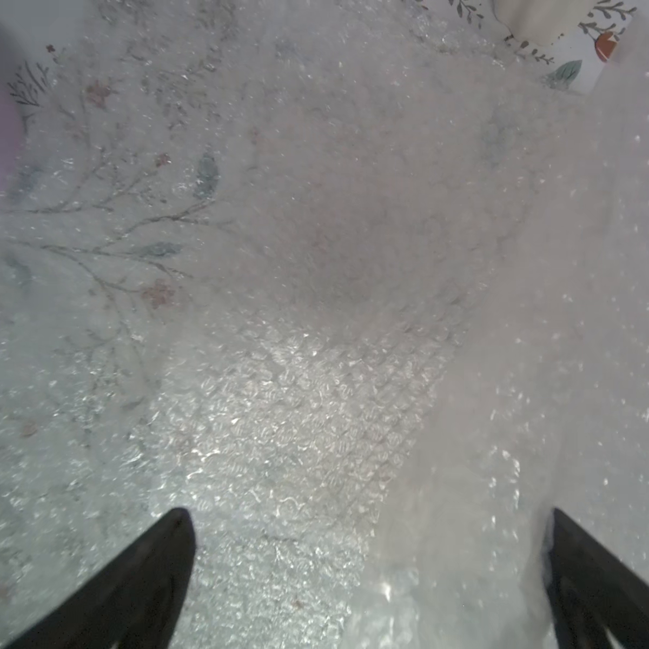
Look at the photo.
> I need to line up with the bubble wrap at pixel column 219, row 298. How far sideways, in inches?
Approximately 3.2 in left.
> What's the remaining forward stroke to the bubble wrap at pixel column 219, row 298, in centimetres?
11.7 cm.
